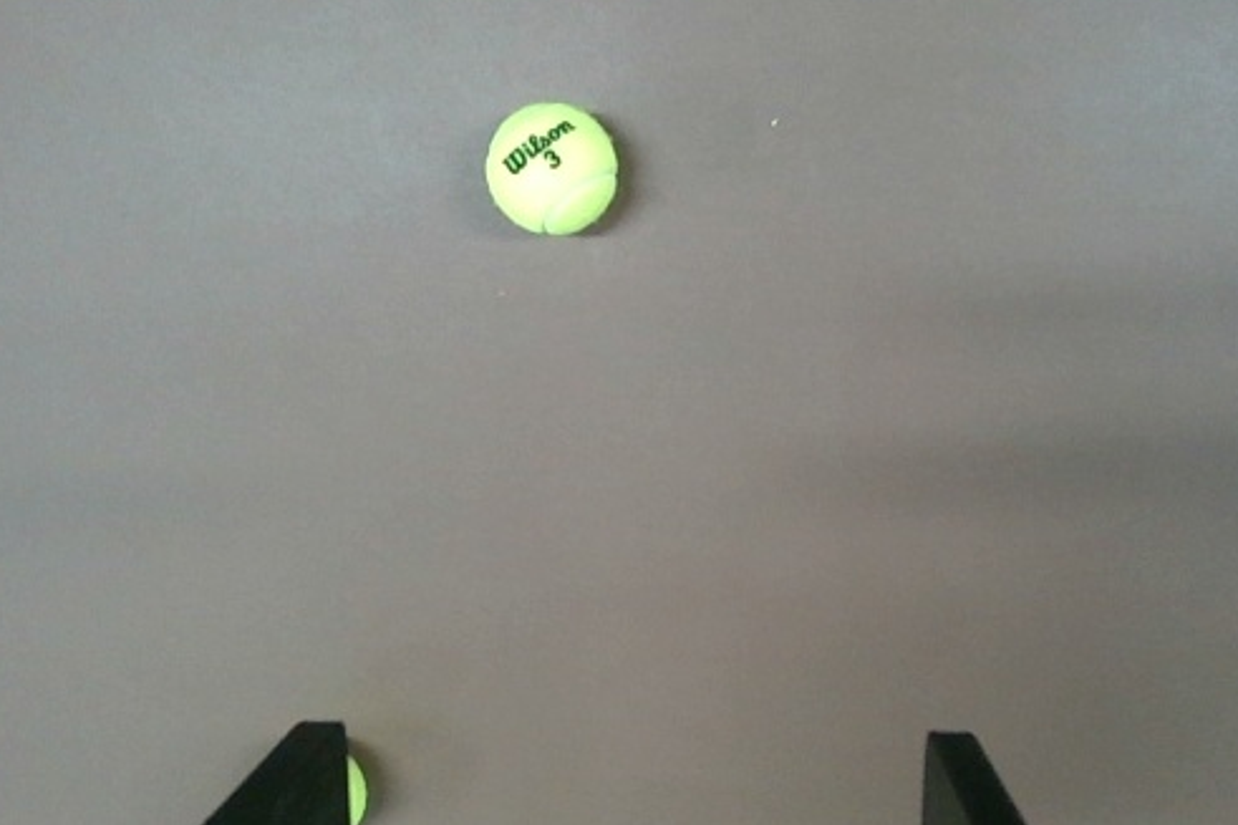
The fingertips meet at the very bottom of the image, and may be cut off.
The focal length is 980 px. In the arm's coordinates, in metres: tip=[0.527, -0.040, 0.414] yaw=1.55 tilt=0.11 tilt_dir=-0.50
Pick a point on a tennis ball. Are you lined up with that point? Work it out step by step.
Tennis ball: at (553, 160)
Spot straight below the gripper: (716, 393)
Gap right in the picture ~ -0.078 m
Gap up in the picture ~ 0.130 m
Picture right, in the arm's axes = (cos(yaw), sin(yaw)) = (cos(1.55), sin(1.55)) = (0.021, 1.000)
Picture up, in the arm's axes = (-sin(yaw), cos(yaw)) = (-1.000, 0.021)
Move = gap right * picture right + gap up * picture up = -0.078 * (0.021, 1.000) + 0.130 * (-1.000, 0.021) = (-0.132, -0.075) m
Goal = tip + move = (0.527, -0.040) + (-0.132, -0.075) = (0.395, -0.115) m
Distance to move = sqrt((-0.132)**2 + (-0.075)**2) = 0.152 m
Lined up (within 0.02 m)? 0.152 >= 0.02, so no
